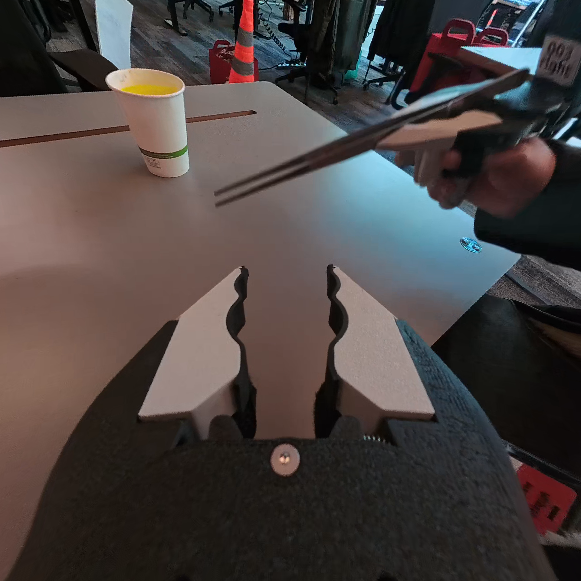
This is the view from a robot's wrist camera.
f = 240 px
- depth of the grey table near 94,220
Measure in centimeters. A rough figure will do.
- Around 31 cm
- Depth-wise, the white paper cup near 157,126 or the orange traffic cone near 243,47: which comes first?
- The white paper cup
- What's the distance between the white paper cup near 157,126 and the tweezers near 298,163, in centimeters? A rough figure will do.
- Around 22 cm
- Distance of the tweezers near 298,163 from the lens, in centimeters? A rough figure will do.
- Around 23 cm
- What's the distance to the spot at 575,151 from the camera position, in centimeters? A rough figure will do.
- Around 23 cm
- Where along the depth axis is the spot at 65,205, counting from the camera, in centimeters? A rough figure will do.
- Around 32 cm
